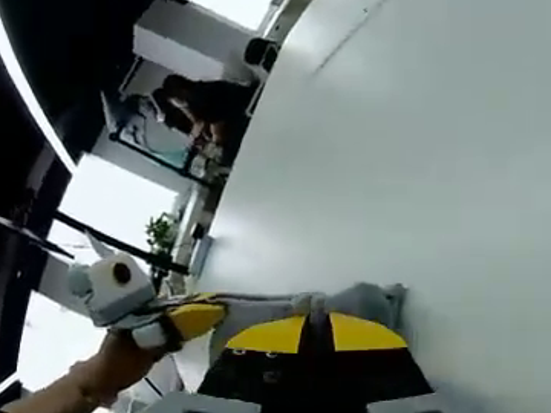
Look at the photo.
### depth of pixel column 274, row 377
about 0.075 m

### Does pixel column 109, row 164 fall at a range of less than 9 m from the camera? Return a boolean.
true

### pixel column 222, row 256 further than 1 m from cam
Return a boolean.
false

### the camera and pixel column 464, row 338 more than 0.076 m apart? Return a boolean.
true

